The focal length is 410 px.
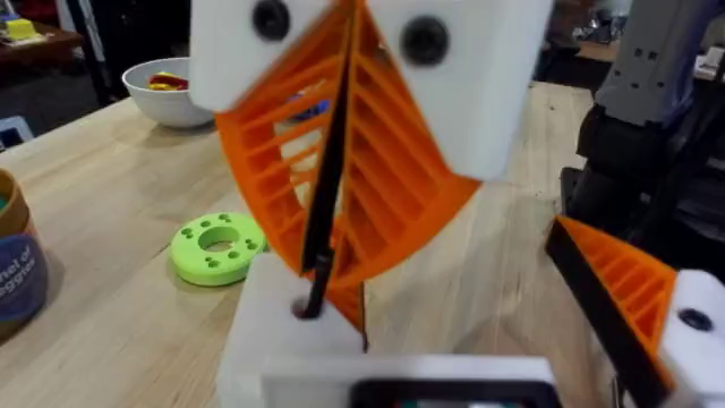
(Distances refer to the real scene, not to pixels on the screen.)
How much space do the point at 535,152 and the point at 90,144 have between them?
0.64 metres

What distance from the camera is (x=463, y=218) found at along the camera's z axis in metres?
0.48

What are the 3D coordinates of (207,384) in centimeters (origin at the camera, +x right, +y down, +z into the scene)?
(-10.9, 12.7, 29.8)

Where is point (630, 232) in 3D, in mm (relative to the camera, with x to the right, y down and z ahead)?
(284, 26, 432)

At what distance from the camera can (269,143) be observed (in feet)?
0.47

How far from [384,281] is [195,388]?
179 mm

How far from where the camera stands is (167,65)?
25.68 inches

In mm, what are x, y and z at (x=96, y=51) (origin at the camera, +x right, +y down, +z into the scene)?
(-1645, -981, 2584)

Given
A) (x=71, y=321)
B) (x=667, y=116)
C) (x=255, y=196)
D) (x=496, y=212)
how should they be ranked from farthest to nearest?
1. (x=496, y=212)
2. (x=667, y=116)
3. (x=71, y=321)
4. (x=255, y=196)

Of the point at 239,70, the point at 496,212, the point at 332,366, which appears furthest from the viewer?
the point at 496,212

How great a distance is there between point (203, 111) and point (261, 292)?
1.713ft

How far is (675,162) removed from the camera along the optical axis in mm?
386

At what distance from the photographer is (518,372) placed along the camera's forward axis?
100 mm

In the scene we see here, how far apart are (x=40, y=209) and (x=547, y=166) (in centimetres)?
63.6

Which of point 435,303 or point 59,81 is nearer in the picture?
point 435,303

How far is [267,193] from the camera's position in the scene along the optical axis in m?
0.15

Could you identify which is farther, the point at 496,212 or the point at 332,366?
the point at 496,212

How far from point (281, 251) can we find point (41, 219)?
1.372ft

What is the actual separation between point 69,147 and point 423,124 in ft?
2.00

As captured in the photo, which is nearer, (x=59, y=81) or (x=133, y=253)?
(x=133, y=253)

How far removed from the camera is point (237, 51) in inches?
4.94

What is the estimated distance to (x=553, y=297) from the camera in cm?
38.4

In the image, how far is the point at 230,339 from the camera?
11.9 cm
